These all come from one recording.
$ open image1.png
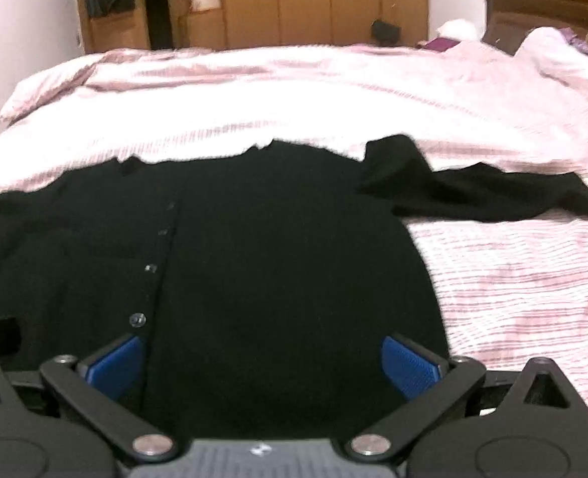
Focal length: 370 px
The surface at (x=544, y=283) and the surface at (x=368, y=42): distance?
293.3 cm
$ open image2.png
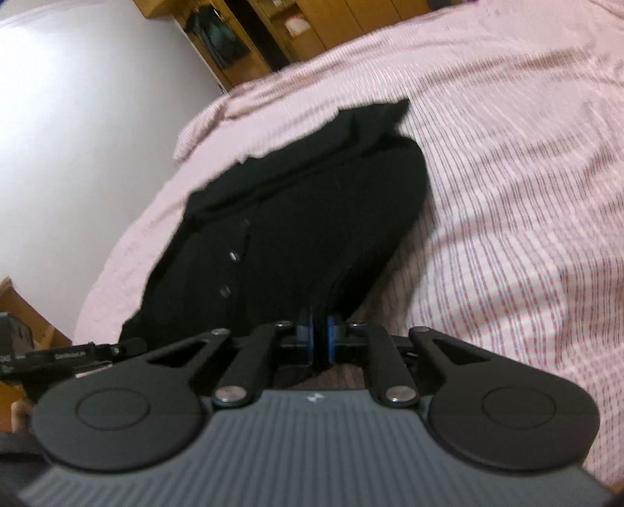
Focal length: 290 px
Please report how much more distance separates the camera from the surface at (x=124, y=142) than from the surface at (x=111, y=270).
117.4 cm
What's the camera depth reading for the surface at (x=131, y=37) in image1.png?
261.4 cm
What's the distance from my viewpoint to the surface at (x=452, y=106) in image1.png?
71.7 cm
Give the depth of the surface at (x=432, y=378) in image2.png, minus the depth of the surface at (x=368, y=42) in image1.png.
-261.1 cm
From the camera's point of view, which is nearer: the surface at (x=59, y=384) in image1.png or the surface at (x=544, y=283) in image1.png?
The surface at (x=59, y=384) in image1.png
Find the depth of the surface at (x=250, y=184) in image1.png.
41.1 cm
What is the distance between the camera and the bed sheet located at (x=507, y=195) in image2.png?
20.1 cm
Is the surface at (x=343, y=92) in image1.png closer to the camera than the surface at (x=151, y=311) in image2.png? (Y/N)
N
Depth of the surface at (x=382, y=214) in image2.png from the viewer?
24.9 cm
